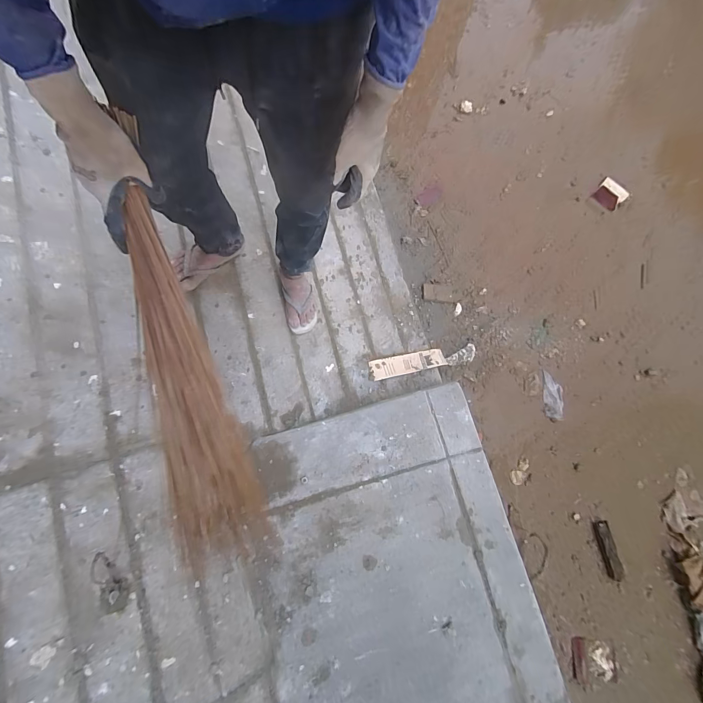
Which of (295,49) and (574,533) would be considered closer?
(295,49)

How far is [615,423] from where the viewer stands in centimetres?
120.2

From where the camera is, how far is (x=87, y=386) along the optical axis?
819 millimetres

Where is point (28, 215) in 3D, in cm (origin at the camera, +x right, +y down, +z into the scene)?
(-82.1, -34.4, 85.8)

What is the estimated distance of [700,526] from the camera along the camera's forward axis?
1.119 meters

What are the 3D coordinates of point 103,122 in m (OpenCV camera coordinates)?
(-0.287, -0.266, 0.392)

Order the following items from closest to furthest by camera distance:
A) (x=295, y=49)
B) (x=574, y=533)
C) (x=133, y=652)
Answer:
(x=295, y=49) < (x=133, y=652) < (x=574, y=533)

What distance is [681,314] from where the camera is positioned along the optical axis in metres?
1.286

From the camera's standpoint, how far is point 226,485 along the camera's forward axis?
0.848 m

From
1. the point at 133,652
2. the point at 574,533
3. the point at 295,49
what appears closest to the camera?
the point at 295,49

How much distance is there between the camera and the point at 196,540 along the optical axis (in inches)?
31.54

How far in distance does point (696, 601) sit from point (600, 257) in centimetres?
118.9

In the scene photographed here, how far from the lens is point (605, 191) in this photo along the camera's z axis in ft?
4.499

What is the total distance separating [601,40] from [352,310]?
5.890 ft

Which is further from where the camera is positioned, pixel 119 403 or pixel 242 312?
pixel 242 312

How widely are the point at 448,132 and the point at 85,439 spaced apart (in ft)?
5.270

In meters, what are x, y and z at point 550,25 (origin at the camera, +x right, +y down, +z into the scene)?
(0.937, -1.536, 1.593)

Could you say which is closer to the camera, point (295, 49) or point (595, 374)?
point (295, 49)

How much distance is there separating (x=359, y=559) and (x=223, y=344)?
2.257 feet

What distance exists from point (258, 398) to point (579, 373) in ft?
3.710

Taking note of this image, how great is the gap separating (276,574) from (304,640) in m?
0.166

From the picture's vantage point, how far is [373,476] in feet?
3.082

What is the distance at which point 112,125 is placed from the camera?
0.401m
